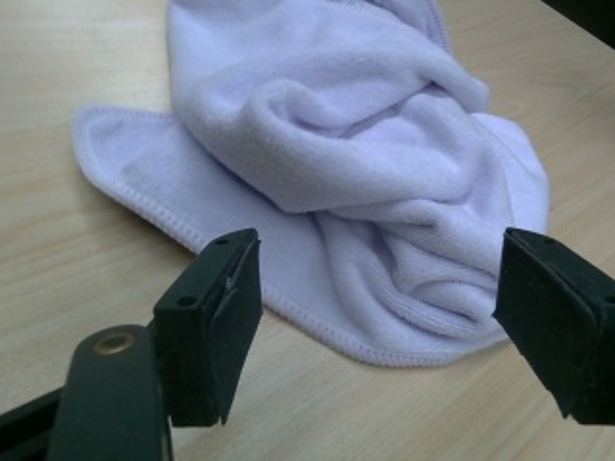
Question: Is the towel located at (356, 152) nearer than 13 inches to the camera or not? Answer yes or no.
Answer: Yes

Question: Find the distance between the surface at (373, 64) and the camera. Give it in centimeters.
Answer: 17.9

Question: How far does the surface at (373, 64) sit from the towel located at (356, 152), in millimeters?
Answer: 49

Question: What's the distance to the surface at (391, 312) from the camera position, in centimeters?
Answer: 17.6

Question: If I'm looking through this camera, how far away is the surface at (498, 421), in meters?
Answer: 0.161

